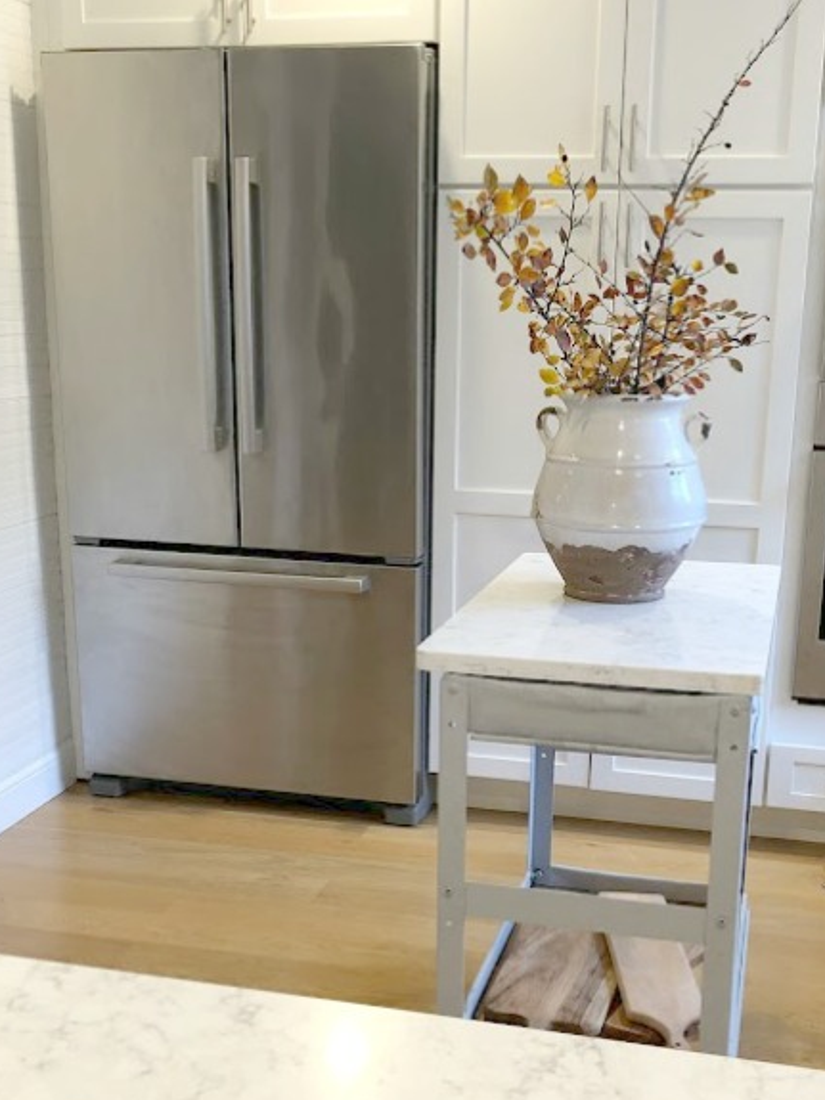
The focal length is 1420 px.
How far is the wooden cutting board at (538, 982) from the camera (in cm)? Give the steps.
Edge pixels: (492, 973), (615, 993)
Real size ≈ 21.7 cm
Size in the image = √((615 - 492)² + (993 - 973)²) = 125 px
Depth = focal length × real size / size in the image = 1420 × 21.7 / 125 = 246.5 cm
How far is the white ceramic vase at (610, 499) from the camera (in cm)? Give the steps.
Edge pixels: (616, 395), (616, 604)
Real size ≈ 29.8 cm
Size in the image = 604 - 395 = 209 px
Depth = focal length × real size / size in the image = 1420 × 29.8 / 209 = 202.5 cm
